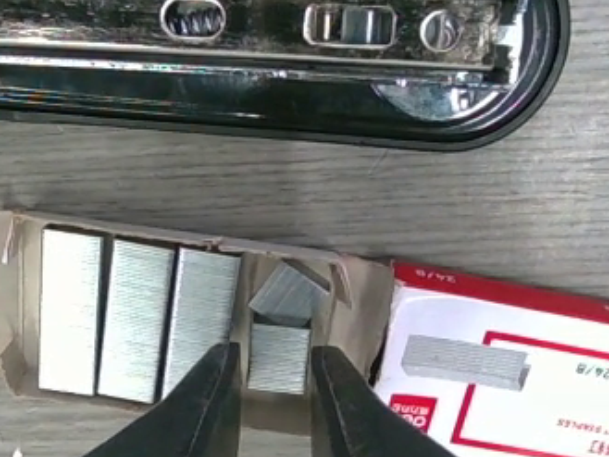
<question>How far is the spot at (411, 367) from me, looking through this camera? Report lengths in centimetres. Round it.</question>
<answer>14 centimetres</answer>
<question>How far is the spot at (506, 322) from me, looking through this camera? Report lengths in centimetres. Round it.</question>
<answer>14 centimetres</answer>
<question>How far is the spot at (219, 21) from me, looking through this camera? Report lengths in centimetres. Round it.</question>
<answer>11 centimetres</answer>
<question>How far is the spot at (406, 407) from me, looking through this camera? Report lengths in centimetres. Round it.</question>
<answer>15 centimetres</answer>
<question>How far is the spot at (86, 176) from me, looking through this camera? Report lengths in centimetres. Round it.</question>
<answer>15 centimetres</answer>
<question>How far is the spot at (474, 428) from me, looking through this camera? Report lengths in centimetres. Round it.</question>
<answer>15 centimetres</answer>
